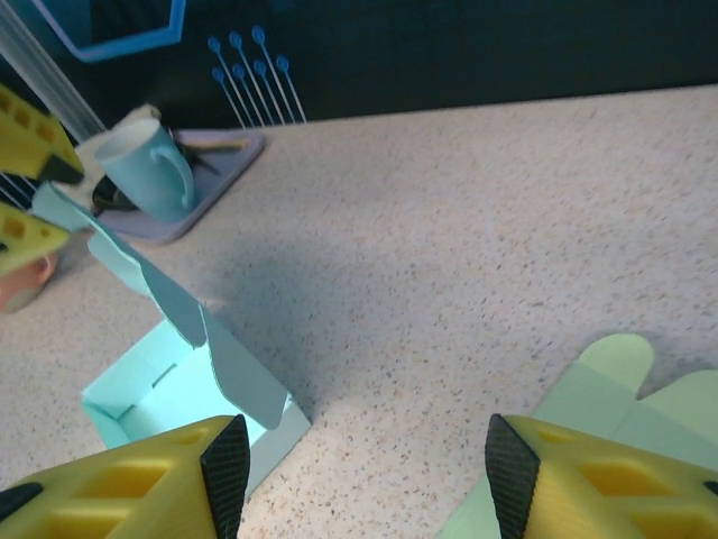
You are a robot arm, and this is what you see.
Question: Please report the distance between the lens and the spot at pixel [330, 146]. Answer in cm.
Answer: Roughly 55.9 cm from the viewpoint.

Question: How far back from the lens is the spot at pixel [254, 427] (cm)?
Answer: Its depth is about 31.6 cm.

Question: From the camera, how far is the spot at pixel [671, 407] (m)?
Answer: Looks like 0.241 m.

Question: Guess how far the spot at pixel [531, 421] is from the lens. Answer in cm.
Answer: Its depth is about 8.4 cm.

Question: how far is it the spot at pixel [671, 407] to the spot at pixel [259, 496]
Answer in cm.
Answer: Looks like 25.3 cm.

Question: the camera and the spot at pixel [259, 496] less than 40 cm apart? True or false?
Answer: True.

